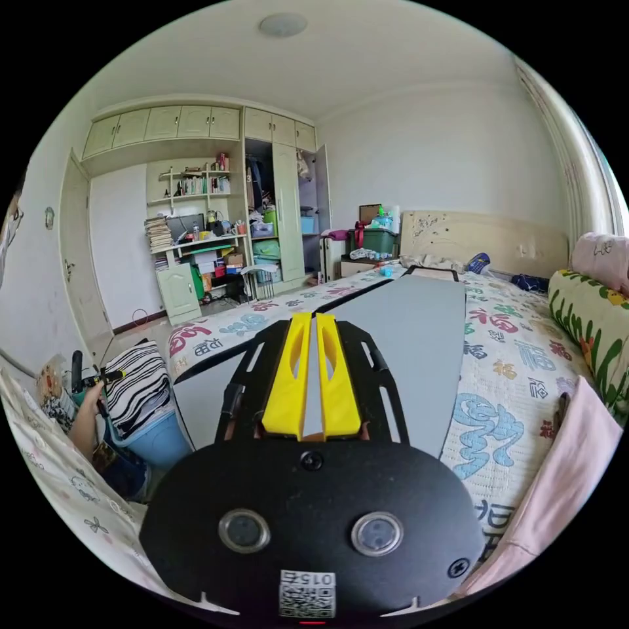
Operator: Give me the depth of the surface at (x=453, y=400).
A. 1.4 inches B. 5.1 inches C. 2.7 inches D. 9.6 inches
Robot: D
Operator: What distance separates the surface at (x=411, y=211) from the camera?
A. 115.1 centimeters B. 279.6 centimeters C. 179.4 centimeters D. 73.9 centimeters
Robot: C
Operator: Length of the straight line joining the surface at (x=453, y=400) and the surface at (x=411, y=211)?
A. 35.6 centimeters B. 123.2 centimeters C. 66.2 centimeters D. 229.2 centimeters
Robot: D
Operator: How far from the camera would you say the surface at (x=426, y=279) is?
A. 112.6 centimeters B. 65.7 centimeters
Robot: A
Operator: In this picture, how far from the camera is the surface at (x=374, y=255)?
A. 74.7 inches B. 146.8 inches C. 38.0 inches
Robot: A
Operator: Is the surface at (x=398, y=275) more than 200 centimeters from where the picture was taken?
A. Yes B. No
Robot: B
